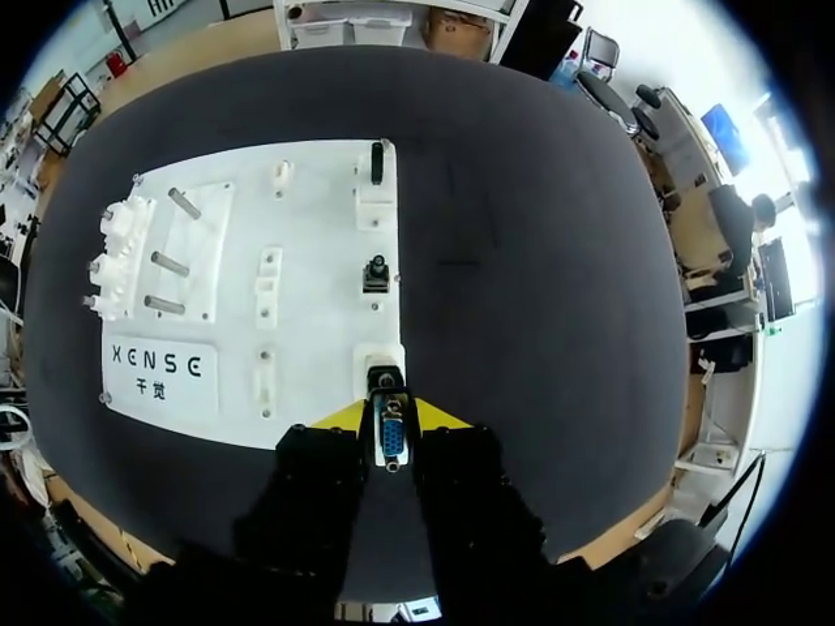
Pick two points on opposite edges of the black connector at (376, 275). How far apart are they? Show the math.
Actual size ~ 2.3 cm
Edge pixels: (376, 256), (376, 292)
Apparent size = 292 - 256 = 36 px
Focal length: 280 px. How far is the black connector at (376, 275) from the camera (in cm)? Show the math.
Depth = focal length * actual size / apparent size = 280 * 2.3 / 36 = 17.9 cm
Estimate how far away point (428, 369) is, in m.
0.196
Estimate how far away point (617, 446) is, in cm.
20.9
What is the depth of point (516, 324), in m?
0.212
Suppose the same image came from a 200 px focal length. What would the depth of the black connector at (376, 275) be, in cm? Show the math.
Depth = focal length * actual size / apparent size = 200 * 2.3 / 36 = 12.8 cm
